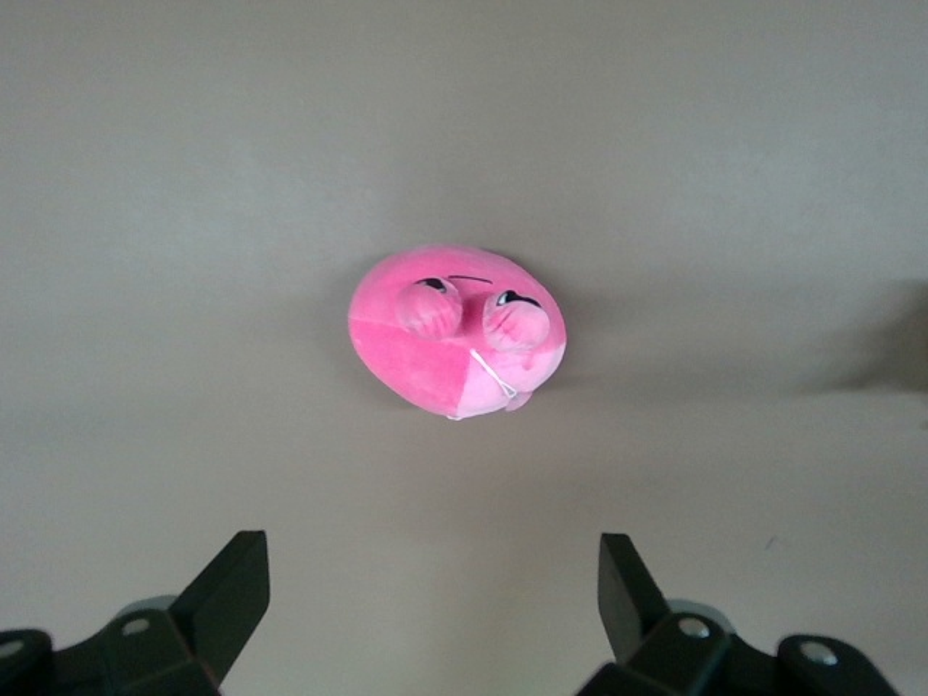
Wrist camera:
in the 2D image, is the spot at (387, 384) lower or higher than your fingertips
higher

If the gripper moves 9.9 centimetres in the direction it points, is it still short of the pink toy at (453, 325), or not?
yes

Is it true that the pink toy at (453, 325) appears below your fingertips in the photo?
no

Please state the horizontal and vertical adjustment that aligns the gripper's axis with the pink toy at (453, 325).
0.1 centimetres left and 6.2 centimetres up

